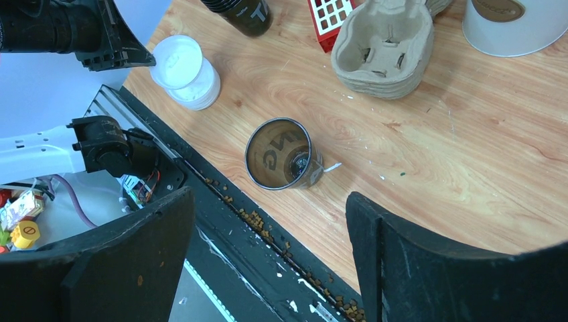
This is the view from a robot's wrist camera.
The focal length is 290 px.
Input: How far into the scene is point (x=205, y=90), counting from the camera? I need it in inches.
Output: 19.8
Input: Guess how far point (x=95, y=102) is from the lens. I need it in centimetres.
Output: 72.5
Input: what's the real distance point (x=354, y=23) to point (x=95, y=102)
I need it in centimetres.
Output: 67.5
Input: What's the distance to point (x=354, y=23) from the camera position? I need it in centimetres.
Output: 35.3
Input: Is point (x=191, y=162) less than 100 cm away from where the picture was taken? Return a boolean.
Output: True
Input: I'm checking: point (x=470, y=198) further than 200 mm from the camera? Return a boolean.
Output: True
